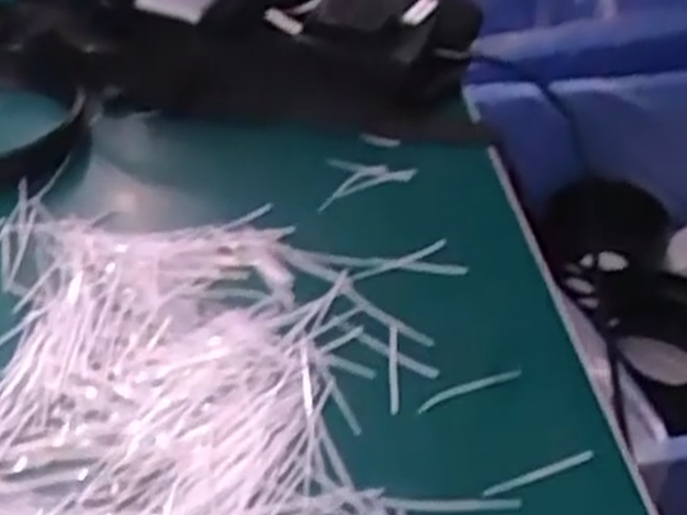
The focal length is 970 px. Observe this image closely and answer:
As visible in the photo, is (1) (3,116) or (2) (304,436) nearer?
(2) (304,436)

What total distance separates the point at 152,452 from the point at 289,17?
330mm

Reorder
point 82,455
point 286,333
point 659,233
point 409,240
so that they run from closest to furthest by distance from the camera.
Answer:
point 82,455 → point 286,333 → point 409,240 → point 659,233

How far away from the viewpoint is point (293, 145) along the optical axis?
57.5 cm

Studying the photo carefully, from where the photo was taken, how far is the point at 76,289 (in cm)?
47.1

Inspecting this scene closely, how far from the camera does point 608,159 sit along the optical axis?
983mm

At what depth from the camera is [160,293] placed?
0.464 m

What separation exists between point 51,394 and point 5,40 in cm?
30.8

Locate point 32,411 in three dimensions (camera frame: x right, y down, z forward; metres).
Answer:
(-0.136, 0.067, 0.411)

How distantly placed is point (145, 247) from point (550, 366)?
0.203 meters

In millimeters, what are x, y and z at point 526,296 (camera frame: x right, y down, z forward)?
(86, 19, 487)

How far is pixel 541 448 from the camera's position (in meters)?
0.417

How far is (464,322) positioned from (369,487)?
0.339 ft

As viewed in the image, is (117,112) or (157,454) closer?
(157,454)

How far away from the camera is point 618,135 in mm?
974

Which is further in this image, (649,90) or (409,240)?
(649,90)

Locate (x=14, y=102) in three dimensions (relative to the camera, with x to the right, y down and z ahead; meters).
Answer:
(-0.208, -0.098, 0.589)

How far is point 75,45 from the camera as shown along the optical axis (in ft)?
1.833

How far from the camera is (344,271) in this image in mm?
487

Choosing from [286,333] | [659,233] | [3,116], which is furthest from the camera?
[659,233]

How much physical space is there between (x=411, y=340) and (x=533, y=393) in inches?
2.28

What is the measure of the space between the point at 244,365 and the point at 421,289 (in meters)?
0.100

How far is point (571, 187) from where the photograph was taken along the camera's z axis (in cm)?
99.3
